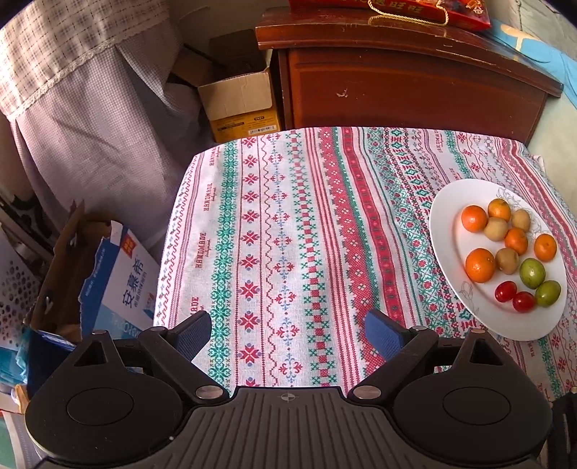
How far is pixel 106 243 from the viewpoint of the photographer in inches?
13.81

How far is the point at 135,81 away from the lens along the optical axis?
0.29 metres

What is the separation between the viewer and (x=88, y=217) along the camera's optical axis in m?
0.40

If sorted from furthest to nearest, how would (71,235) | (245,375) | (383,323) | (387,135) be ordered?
(71,235)
(387,135)
(245,375)
(383,323)

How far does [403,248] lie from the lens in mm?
243

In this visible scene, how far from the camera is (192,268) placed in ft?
0.81

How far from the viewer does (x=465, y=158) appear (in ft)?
1.02

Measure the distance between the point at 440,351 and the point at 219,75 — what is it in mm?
656

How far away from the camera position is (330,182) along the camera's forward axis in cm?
29.9

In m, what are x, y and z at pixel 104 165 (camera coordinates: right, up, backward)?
(-0.313, 0.142, -0.359)

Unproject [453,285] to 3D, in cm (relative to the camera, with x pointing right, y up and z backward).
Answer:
(14.2, -3.1, -20.2)

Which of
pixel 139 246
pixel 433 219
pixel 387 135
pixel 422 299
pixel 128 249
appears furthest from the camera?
pixel 139 246

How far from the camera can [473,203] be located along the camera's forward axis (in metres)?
0.26

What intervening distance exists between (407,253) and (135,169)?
431mm

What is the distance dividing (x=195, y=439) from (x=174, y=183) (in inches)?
18.69

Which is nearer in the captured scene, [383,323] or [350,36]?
[383,323]

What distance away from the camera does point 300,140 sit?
0.32 metres

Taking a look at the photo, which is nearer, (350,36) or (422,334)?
(422,334)

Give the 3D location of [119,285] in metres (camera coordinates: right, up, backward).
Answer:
(-0.288, -0.061, -0.387)

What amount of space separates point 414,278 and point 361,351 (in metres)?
0.09

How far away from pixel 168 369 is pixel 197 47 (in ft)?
2.44

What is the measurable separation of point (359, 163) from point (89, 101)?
0.40 meters

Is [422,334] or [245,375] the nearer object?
[422,334]
